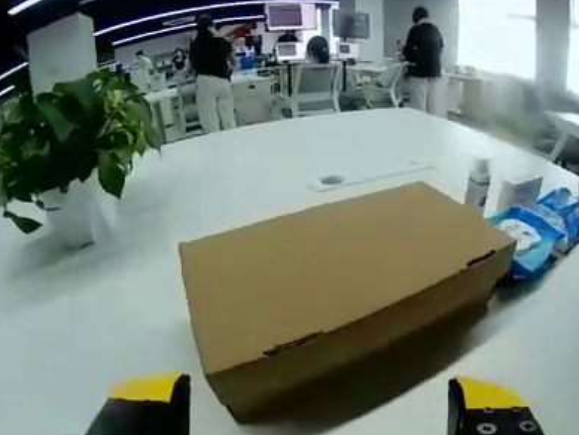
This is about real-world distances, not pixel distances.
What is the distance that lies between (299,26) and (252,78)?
77.7cm

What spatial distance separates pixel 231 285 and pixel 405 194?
0.739 feet

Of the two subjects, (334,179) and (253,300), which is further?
(334,179)

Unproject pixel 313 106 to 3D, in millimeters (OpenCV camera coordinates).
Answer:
(204, -1024, 2769)

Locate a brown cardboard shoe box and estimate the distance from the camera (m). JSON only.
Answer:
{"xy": [335, 289], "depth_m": 0.226}

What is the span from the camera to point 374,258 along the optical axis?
25.3 cm

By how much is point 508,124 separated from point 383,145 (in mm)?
4147

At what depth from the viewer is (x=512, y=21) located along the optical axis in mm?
2957

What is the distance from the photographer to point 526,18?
2745 millimetres

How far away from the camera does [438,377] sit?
23.4 cm

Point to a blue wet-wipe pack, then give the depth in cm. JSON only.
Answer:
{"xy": [527, 245], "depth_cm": 31.9}

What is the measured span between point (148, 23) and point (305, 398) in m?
7.007

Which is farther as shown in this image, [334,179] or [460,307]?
[334,179]

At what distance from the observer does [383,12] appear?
504.7 cm

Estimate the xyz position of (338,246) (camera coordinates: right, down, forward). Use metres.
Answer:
(0.043, 0.026, 0.273)

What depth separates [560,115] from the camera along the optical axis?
151.3 cm

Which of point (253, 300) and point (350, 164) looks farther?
point (350, 164)

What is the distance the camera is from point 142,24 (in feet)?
16.494

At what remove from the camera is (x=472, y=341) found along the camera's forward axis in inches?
10.18

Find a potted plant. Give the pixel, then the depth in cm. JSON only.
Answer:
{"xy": [67, 154], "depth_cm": 37.7}
